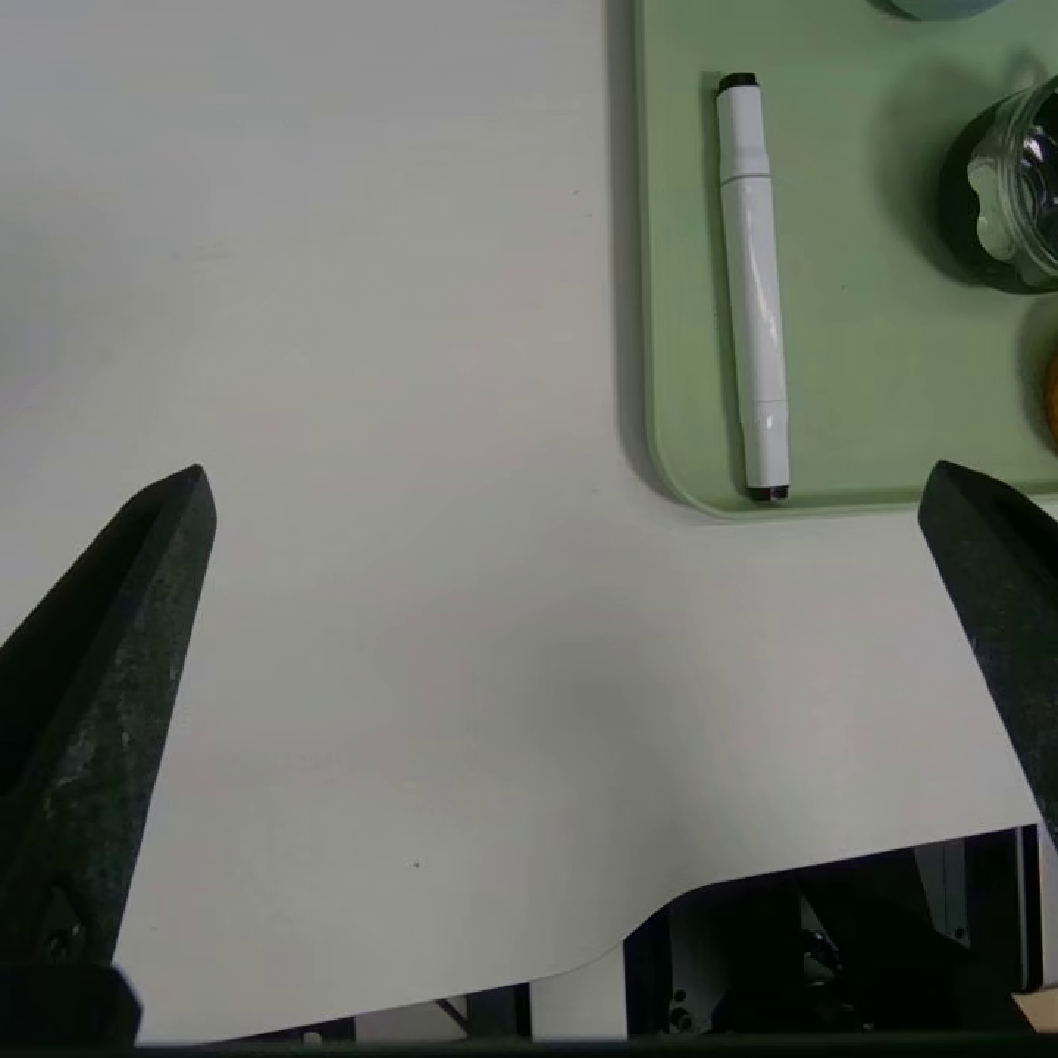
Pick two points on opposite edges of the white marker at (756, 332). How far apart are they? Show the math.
True size ≈ 15.5 cm
Endpoints: (738, 73), (768, 500)
Size in the image = √((768 − 738)² + (500 − 73)²) = 428 px
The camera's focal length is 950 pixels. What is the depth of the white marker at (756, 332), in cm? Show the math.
Depth = focal length × true size / size in the image = 950 × 15.5 / 428 = 34.4 cm
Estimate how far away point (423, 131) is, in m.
0.327
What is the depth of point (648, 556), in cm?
35.6
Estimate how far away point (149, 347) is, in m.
0.307
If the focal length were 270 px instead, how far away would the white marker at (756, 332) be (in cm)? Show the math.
Depth = focal length × true size / size in the image = 270 × 15.5 / 428 = 9.8 cm
